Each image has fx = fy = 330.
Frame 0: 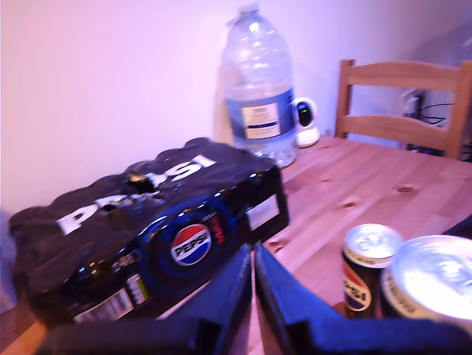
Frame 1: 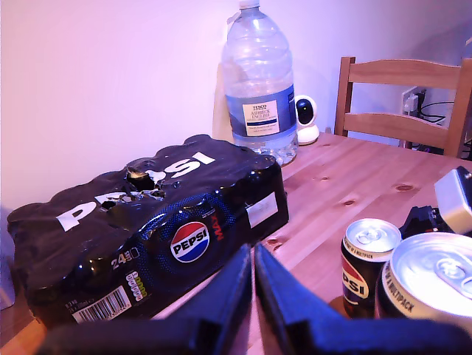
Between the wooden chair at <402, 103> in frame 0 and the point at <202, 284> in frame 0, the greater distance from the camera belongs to the wooden chair at <402, 103> in frame 0.
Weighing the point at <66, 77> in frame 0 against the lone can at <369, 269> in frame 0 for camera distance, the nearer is the lone can at <369, 269> in frame 0.
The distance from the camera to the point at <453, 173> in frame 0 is 24.8 in.
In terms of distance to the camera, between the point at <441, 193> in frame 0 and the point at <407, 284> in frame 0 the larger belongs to the point at <441, 193> in frame 0.
